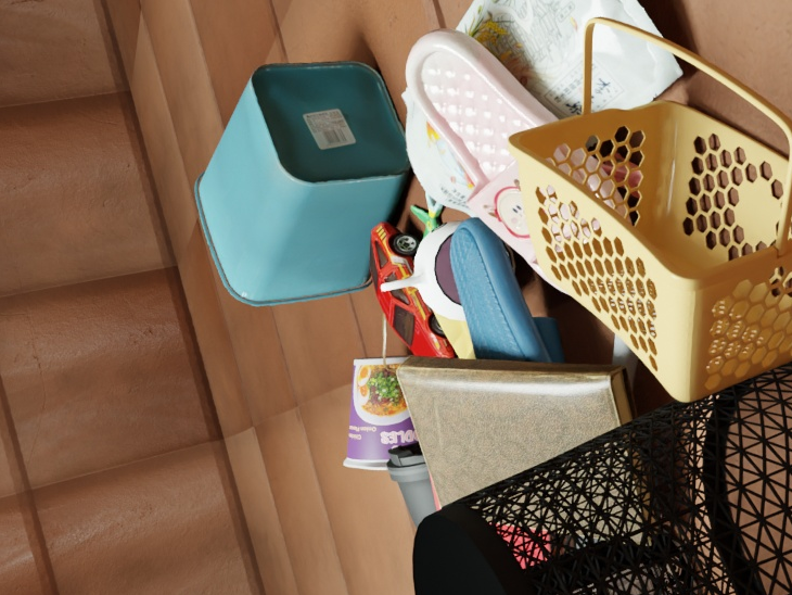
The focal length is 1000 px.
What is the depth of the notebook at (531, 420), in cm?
77.9
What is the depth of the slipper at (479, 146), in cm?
70.4
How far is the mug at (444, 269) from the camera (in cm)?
89.2
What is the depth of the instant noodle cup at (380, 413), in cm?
115.8
